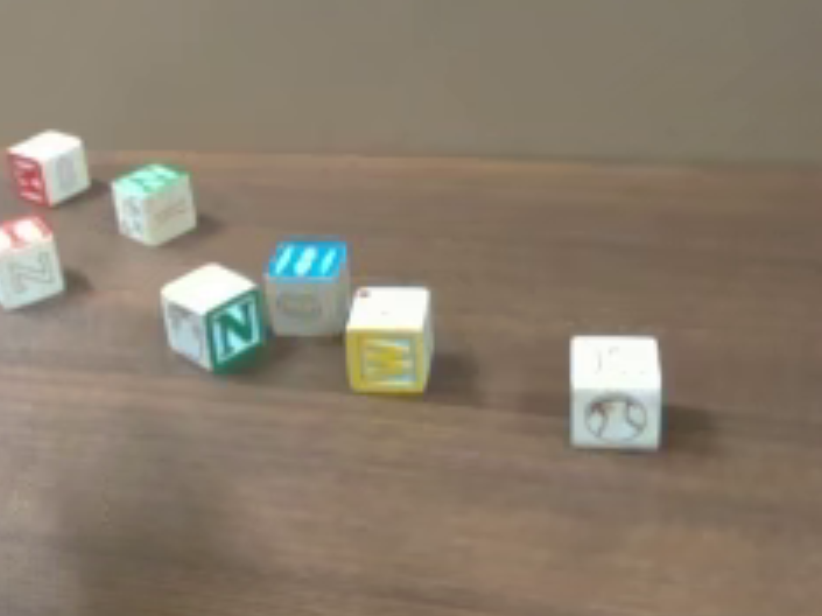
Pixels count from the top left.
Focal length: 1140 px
1. Is the width of the pale cube at <613, 362> above 0.015 meters? True or false?
True
